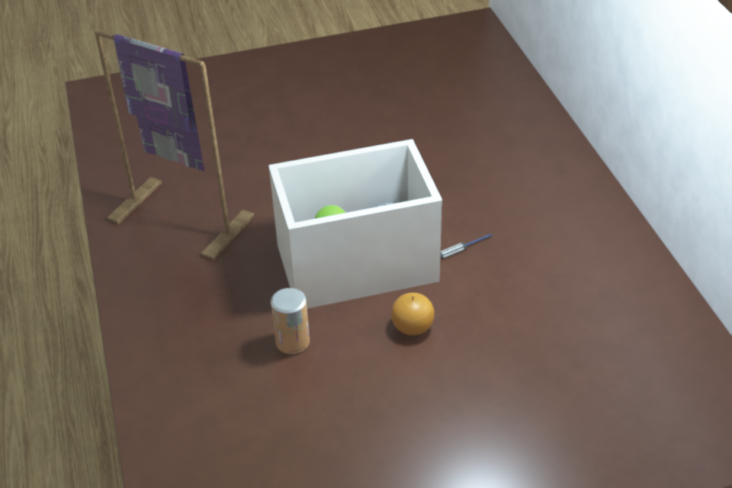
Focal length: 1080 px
1. For this image, determine the depth of the can near (x=290, y=320). Report lengths in centimeters. Roughly is fine.
around 202 cm
2. The screwdriver near (x=457, y=248) from the can near (x=290, y=320), distance (centimeters)? Roughly is fine.
around 44 cm
3. Find the distance between the surface at (x=287, y=341) and the camera. Report lengths in centimeters. Roughly is fine.
around 206 cm
